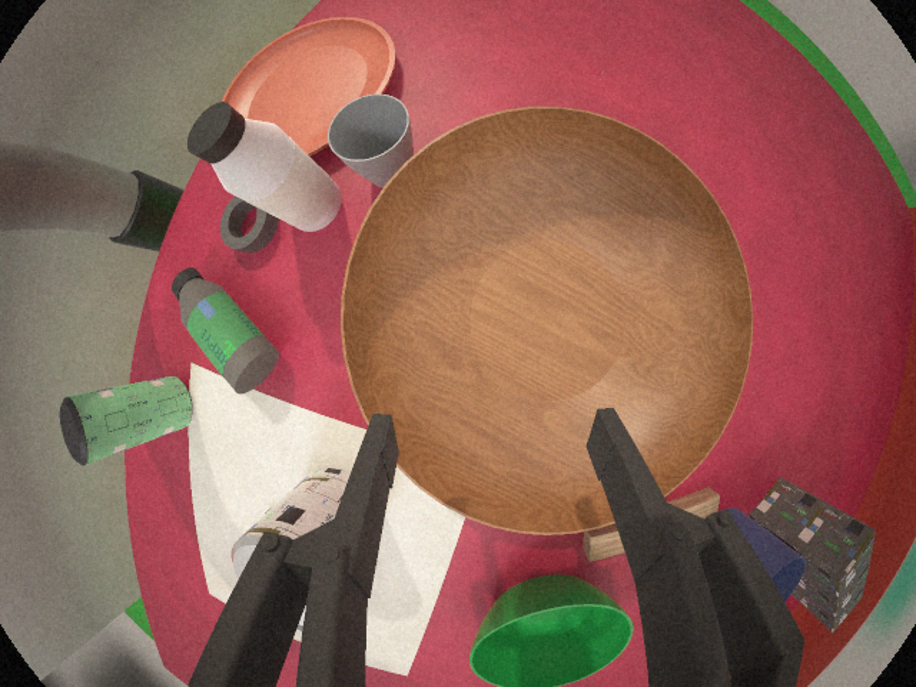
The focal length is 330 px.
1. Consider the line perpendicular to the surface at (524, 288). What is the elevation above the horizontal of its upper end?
about 90°
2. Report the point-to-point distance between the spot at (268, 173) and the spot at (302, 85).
about 17.9 centimetres
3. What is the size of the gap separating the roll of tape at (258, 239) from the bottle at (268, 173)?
about 1.1 centimetres
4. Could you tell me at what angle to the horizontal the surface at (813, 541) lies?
about 90°
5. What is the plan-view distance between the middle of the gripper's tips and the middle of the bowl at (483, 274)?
about 6.1 centimetres
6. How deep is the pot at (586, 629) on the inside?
about 5.6 centimetres
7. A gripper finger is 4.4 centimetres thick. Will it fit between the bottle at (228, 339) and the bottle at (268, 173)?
yes
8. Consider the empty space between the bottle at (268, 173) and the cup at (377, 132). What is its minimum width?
about 1.8 centimetres
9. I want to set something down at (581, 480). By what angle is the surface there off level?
about 49°
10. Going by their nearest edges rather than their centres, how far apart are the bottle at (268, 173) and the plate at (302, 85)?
about 1.1 centimetres
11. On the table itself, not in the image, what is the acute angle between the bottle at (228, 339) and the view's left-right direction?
about 41°
